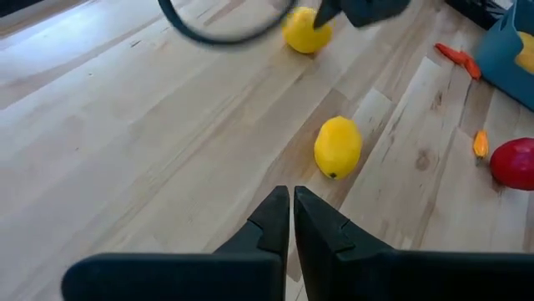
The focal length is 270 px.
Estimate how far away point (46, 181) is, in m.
0.23
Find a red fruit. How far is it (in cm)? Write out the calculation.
Position in the image: (512, 158)
Edges: (512, 140), (512, 187)
Size in pixels = 187 - 140 = 47 px
Real size: about 6.0 cm
Distance = focal length * real size / size in pixels = 270 * 6.0 / 47 = 34.5 cm
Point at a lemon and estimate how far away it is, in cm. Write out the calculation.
Position in the image: (338, 142)
Edges: (327, 176), (348, 120)
Size in pixels = sqrt((348 - 327)^2 + (176 - 120)^2) = 60 px
Real size: about 6.3 cm
Distance = focal length * real size / size in pixels = 270 * 6.3 / 60 = 28.4 cm
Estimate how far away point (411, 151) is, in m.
0.35
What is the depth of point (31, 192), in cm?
22.3
